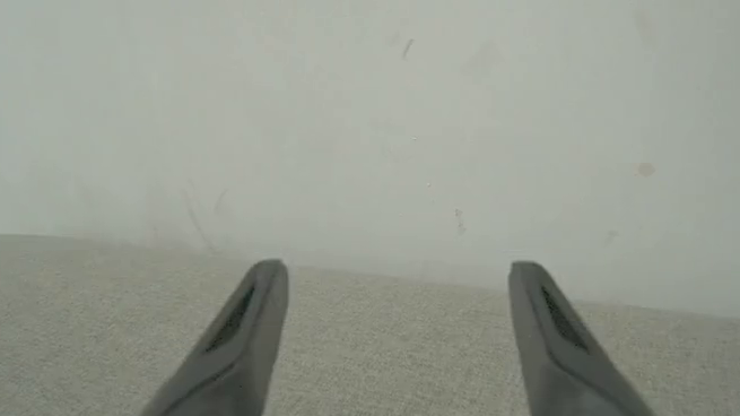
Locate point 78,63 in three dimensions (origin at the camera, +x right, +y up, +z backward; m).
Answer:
(-0.263, 0.130, -0.513)

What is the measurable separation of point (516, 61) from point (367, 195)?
0.517 ft

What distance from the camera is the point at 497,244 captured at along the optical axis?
40.3 cm

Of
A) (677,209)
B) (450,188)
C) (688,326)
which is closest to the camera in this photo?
(688,326)

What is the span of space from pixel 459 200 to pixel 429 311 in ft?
0.367

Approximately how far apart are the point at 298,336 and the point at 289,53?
0.213 meters

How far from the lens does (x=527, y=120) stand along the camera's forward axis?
351 mm

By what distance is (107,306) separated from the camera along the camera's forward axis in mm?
355

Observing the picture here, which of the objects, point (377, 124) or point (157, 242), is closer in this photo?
point (377, 124)

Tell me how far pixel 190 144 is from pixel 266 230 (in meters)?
0.100

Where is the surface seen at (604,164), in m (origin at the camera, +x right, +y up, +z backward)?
(0.148, 0.027, -0.341)

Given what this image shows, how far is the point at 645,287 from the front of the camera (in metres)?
0.364

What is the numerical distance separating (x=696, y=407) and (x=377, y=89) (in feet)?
0.886

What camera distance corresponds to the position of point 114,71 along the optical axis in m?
0.498

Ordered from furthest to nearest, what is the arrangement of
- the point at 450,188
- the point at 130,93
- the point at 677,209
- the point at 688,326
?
the point at 130,93 → the point at 450,188 → the point at 677,209 → the point at 688,326

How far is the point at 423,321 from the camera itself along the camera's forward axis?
306mm

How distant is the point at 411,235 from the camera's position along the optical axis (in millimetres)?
435

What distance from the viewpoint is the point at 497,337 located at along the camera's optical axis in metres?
0.283

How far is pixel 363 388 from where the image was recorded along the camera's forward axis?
25.5 cm

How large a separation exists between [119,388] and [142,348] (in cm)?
3.4

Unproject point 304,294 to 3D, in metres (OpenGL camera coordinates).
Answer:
(-0.040, -0.054, -0.347)

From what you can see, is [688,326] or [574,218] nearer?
[688,326]

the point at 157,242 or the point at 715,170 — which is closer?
the point at 715,170
